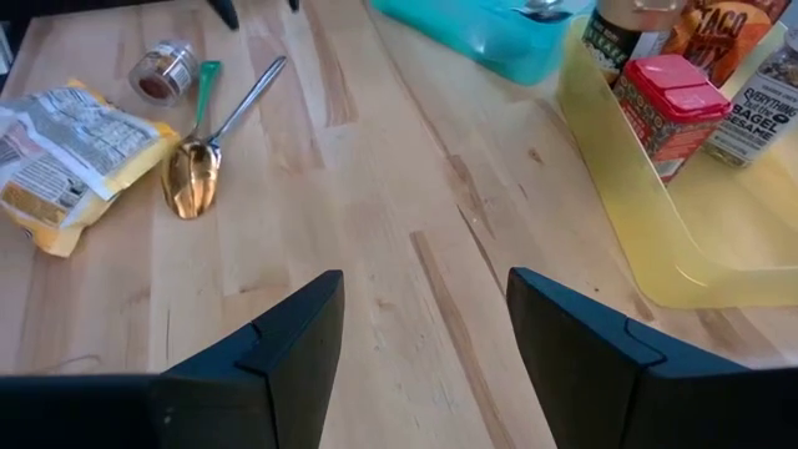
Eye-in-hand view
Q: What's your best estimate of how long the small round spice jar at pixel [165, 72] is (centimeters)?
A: 6.3 cm
